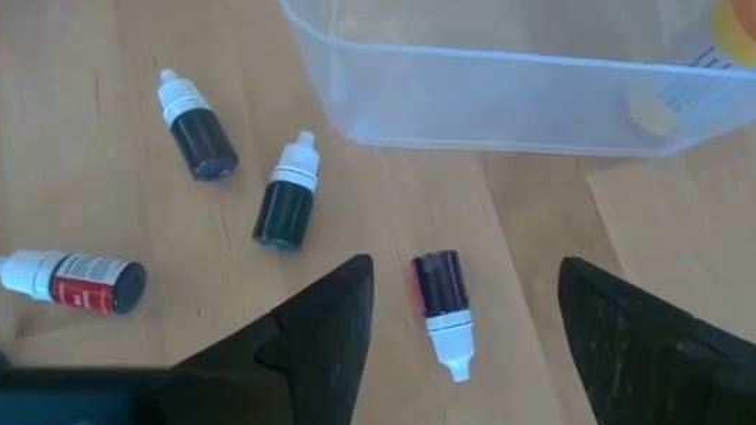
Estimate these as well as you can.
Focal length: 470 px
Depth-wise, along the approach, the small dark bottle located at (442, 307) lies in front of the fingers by 5.6 centimetres.
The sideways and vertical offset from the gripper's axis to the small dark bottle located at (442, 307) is 0.4 centimetres left and 4.1 centimetres down.
